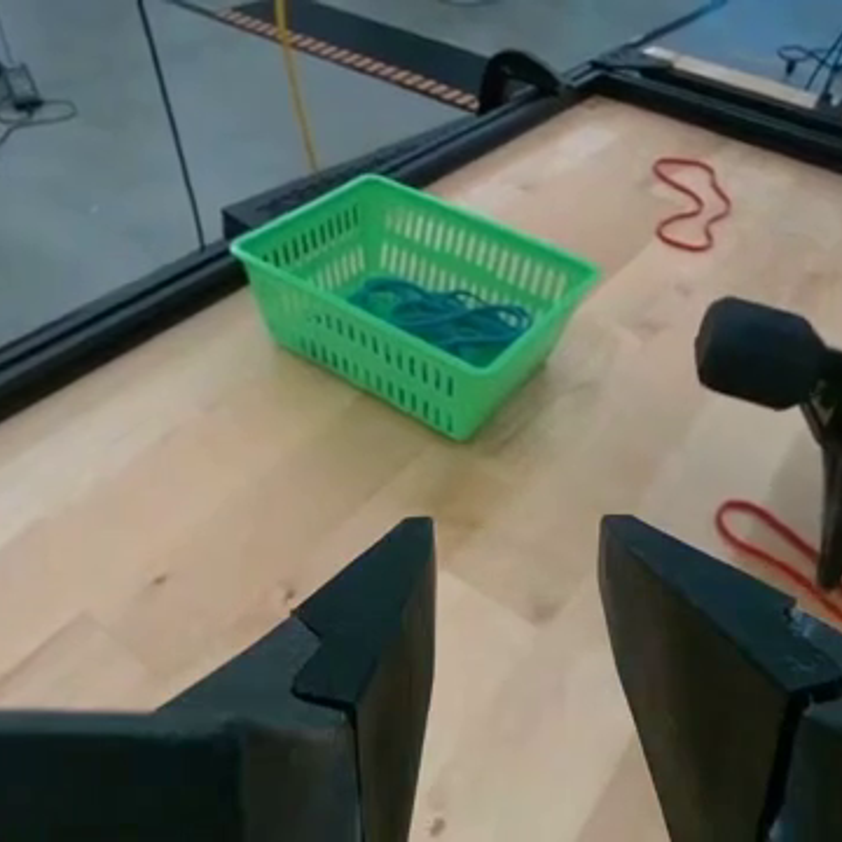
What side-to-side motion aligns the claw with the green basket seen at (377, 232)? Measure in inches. left: 2.0in
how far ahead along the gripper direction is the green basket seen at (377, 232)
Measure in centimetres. around 35.9cm
